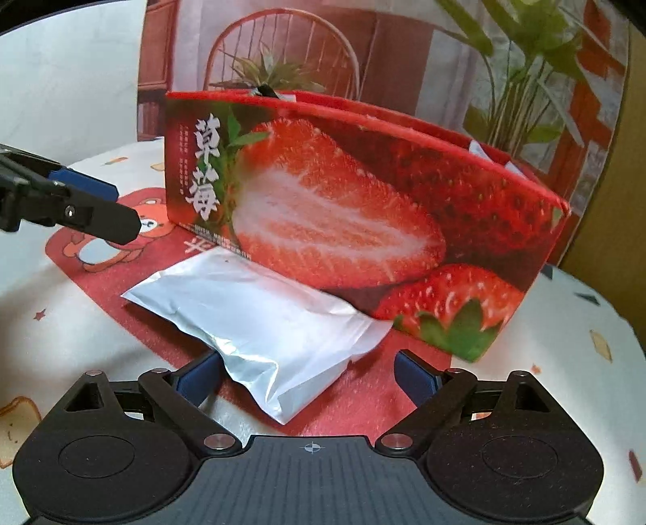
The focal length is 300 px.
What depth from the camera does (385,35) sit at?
41.5 centimetres

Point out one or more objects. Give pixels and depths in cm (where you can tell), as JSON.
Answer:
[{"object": "white patterned tablecloth", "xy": [80, 347], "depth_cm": 14.8}, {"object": "flat white soft packet", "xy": [258, 311]}, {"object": "red strawberry-printed box", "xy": [343, 210], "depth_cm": 18.4}]

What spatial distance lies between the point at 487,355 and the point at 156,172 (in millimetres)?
461

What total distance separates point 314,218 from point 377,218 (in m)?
0.043

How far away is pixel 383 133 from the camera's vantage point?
148mm

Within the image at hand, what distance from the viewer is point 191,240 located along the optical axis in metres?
0.260

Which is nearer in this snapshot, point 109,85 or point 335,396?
point 335,396

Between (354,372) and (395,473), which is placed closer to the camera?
(395,473)

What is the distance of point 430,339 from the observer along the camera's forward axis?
20.1 centimetres

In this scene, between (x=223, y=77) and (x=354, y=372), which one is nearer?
(x=354, y=372)

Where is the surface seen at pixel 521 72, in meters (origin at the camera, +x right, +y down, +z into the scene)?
(0.375, -0.371, 0.336)

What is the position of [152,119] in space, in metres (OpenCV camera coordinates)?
(-0.505, -0.514, 0.759)

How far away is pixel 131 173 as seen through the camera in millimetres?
372

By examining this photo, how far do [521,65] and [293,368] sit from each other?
0.602m

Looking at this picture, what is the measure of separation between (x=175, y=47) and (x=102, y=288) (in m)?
0.803

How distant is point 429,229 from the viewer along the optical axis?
0.539ft

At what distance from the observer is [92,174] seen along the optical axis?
0.355 metres

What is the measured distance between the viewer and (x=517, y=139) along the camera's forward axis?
410mm
